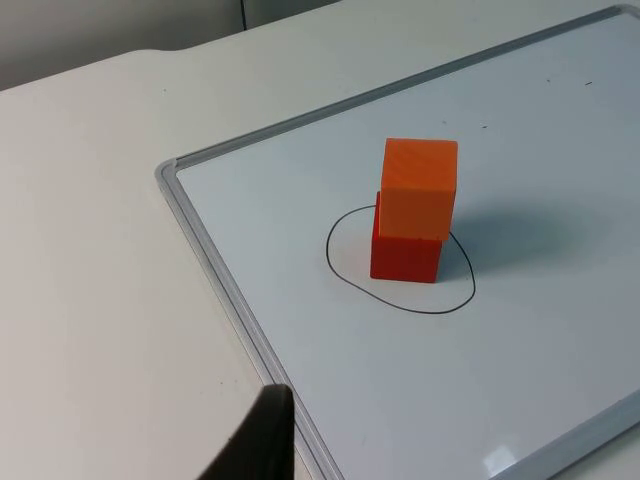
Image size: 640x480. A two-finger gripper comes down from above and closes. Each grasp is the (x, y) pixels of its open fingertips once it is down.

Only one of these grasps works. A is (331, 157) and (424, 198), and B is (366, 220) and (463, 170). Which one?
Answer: B

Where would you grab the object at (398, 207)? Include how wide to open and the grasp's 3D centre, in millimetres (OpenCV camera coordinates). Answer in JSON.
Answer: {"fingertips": [[367, 191], [468, 198]], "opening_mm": 71, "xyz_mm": [67, -40, 435]}

